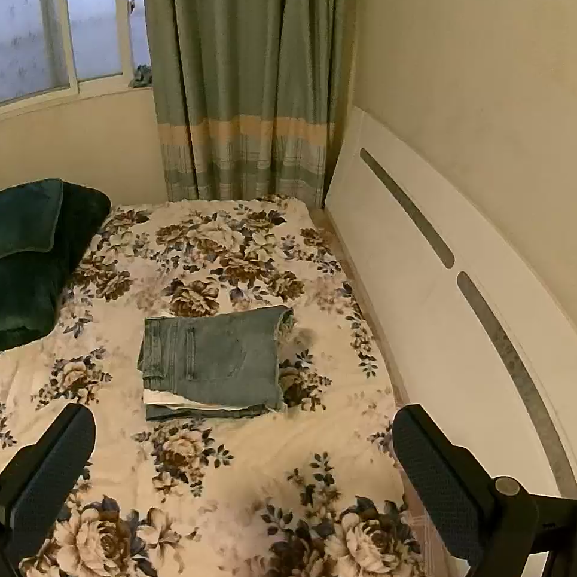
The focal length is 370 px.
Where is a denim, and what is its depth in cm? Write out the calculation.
Location: (223, 359)
Opposite edges: (142, 372), (277, 359)
Apparent size = sqrt((277 - 142)^2 + (372 - 359)^2) = 136 px
Physical size: about 29.8 cm
Depth = focal length * physical size / apparent size = 370 * 29.8 / 136 = 81.1 cm
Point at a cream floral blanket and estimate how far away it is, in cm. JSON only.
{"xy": [216, 545], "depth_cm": 63.9}
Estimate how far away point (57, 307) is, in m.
1.133
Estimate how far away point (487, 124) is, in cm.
64.0
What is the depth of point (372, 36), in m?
1.150
